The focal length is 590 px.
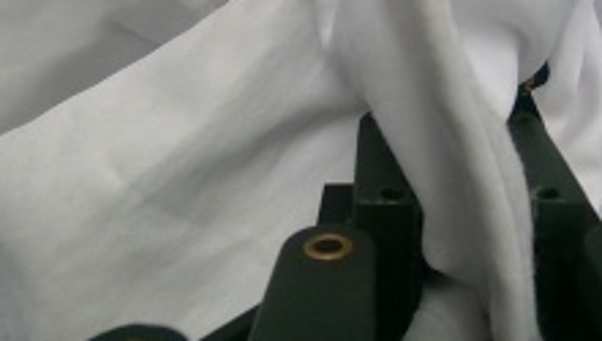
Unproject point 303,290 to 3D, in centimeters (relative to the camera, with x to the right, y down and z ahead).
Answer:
(0.1, 1.3, 6.5)

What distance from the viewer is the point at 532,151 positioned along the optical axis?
0.086 m

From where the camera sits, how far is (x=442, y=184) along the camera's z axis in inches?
3.06

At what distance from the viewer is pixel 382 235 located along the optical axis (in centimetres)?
7.9

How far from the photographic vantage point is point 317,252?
72 millimetres

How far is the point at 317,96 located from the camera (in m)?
0.106

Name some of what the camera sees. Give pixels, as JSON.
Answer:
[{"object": "garment", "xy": [216, 132]}]

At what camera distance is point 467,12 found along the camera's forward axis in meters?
0.092

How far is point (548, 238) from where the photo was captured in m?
0.074

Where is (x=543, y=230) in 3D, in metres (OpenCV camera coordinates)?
(0.032, 0.008, 0.074)

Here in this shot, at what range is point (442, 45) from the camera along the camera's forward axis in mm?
70
